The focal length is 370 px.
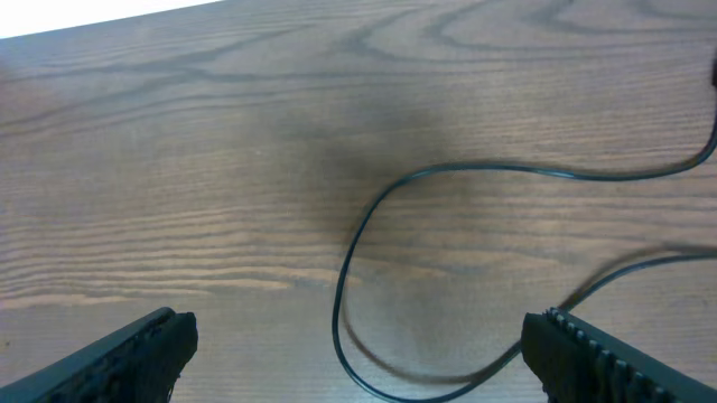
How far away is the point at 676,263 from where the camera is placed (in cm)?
27.7

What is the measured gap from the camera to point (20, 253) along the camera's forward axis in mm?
363

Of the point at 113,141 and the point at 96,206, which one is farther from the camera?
the point at 113,141

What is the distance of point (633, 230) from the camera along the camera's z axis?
0.951 feet

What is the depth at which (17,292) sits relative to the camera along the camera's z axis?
349mm

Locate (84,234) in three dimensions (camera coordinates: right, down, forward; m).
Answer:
(-0.276, 0.032, 0.360)

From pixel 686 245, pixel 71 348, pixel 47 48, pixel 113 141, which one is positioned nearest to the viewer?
pixel 686 245

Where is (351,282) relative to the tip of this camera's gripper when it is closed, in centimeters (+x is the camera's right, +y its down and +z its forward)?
(-0.8, 3.4, 21.2)

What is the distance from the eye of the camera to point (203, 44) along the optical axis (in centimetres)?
42.4

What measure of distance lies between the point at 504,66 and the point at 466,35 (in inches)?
2.15

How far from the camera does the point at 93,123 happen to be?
40.7cm

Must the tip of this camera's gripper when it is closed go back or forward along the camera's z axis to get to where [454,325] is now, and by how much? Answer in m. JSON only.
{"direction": "forward", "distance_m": 0.190}

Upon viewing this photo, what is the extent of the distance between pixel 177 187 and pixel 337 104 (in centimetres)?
18.1

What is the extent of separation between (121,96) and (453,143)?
0.374 meters

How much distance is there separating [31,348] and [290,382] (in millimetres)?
247

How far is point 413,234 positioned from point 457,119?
12.0 centimetres

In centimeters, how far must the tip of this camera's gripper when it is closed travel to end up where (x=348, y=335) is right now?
21.2

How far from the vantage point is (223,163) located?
36.5cm

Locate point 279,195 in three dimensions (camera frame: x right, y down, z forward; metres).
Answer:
(-0.077, -0.006, 0.344)

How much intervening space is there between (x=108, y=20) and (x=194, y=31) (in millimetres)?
131

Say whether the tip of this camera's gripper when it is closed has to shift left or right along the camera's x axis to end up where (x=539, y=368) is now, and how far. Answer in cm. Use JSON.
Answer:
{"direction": "right", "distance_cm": 4.5}

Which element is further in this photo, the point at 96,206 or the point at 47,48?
the point at 47,48

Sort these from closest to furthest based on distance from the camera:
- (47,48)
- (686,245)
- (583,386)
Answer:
(583,386), (686,245), (47,48)

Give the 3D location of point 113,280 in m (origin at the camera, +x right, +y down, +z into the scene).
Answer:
(-0.233, 0.074, 0.339)

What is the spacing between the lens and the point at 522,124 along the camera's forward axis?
13.13 inches

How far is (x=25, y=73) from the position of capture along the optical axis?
1.475ft

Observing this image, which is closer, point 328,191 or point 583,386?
point 583,386
